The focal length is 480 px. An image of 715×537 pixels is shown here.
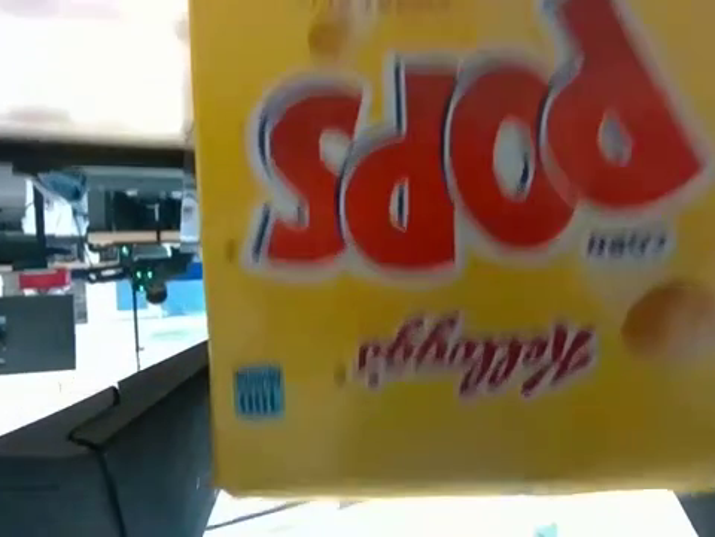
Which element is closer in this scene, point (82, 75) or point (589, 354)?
point (589, 354)

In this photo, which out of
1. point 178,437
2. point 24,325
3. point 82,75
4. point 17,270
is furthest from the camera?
point 17,270

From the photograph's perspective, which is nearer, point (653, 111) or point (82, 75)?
point (653, 111)

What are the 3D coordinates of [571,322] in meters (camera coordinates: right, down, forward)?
(0.030, 0.008, 0.065)

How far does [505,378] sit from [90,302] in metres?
3.526

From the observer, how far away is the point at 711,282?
0.062m

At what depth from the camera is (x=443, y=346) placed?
2.63 inches

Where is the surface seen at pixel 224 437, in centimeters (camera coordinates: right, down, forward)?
(-1.9, 2.4, 7.1)

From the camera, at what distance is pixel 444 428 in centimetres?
6.7

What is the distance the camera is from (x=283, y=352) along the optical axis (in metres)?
0.069

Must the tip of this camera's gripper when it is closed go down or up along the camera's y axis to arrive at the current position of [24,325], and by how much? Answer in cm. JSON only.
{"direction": "down", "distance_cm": 28.5}

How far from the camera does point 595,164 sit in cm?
6.4

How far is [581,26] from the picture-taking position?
63 mm

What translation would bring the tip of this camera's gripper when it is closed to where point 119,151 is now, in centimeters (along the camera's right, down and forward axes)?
(-20.6, -11.0, 28.7)

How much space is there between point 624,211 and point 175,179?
422mm

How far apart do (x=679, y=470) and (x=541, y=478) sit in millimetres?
20

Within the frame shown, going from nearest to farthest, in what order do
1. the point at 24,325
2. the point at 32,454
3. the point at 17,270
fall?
the point at 32,454, the point at 24,325, the point at 17,270

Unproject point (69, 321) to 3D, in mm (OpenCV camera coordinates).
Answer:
(-1557, 287, 2768)

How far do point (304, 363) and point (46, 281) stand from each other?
3.430 metres

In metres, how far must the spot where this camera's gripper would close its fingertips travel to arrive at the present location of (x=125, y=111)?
0.276

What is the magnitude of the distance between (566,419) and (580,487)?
10 mm

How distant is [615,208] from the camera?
2.50 inches

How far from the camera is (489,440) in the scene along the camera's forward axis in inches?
2.63

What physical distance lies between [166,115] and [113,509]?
0.295m

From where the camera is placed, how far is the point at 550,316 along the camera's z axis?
0.065 m

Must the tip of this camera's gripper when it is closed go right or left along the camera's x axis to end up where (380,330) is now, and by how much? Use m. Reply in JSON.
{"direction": "left", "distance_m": 0.017}
